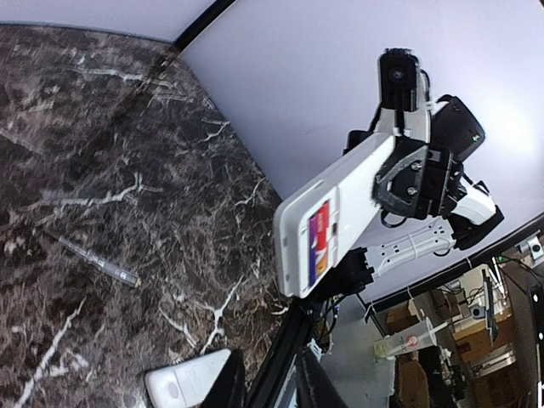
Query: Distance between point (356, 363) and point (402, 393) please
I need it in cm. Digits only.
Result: 158.4
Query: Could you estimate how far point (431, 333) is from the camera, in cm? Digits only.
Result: 66.7
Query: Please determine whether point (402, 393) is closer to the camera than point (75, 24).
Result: no
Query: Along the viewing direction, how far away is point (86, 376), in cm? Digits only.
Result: 21.6
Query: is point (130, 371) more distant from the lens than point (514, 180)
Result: no
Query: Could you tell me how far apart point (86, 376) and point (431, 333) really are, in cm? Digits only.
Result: 80.6
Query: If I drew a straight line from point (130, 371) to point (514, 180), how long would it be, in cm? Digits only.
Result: 91.5
